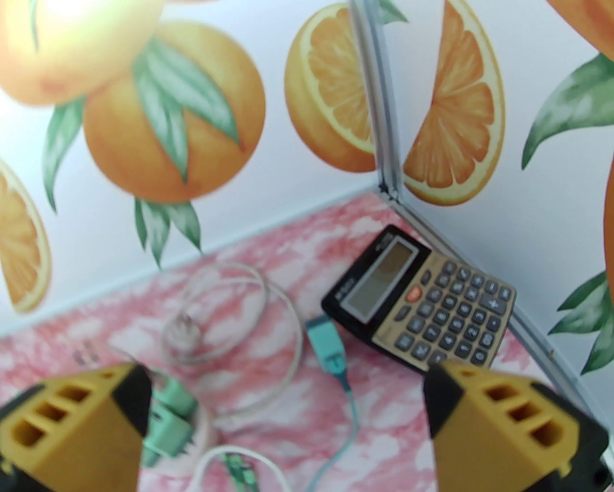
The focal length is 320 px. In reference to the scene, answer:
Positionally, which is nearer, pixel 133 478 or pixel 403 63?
pixel 133 478

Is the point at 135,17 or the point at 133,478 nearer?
the point at 133,478

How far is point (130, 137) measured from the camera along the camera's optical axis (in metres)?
0.396

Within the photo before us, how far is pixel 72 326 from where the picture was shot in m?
0.428

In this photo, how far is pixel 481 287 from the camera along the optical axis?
0.981ft

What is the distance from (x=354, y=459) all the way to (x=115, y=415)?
0.766 ft

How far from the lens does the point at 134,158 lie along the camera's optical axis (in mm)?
414

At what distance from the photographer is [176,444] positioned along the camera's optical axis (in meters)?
0.217

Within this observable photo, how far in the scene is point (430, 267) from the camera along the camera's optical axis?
1.100 ft

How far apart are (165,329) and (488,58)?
50.6 centimetres

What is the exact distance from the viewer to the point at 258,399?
0.288 meters

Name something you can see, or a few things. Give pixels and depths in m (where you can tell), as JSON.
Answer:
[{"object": "teal connector", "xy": [328, 345], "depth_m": 0.278}, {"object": "white coiled cable", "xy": [183, 334]}]

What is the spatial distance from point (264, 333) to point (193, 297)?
0.130 metres

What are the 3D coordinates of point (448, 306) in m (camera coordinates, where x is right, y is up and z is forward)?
(0.165, -0.075, 0.291)

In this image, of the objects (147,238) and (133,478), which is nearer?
(133,478)

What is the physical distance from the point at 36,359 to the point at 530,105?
77.0 cm

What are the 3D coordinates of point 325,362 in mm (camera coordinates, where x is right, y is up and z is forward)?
(34, -117, 272)

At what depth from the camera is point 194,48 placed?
360mm
